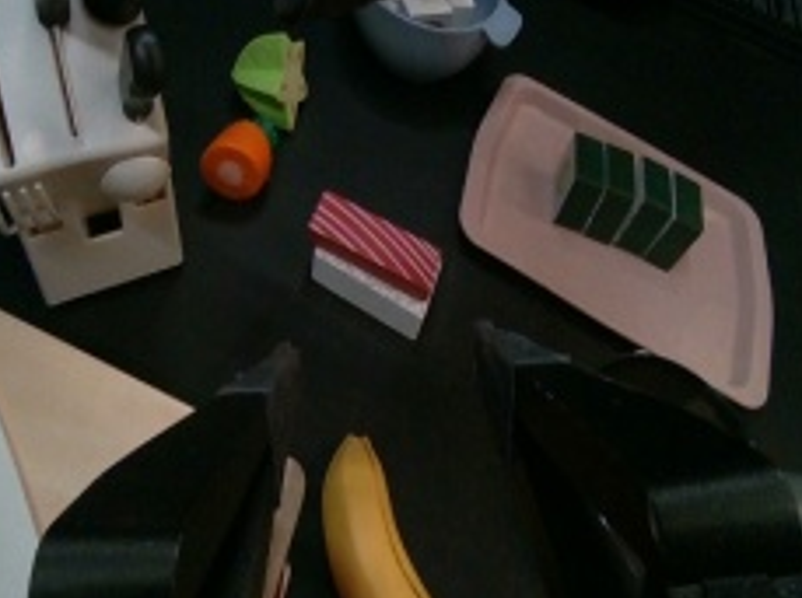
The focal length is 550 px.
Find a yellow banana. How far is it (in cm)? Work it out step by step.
Pixel: (376, 561)
Edges: (335, 580), (405, 548)
Size in pixels = √((405 - 335)² + (580 - 548)²) = 77 px
Actual size ≈ 3.4 cm
Distance from the camera = focal length · actual size / size in pixels = 550 · 3.4 / 77 = 24.3 cm
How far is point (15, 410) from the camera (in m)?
0.162
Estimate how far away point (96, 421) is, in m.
0.165
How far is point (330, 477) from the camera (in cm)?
26.6
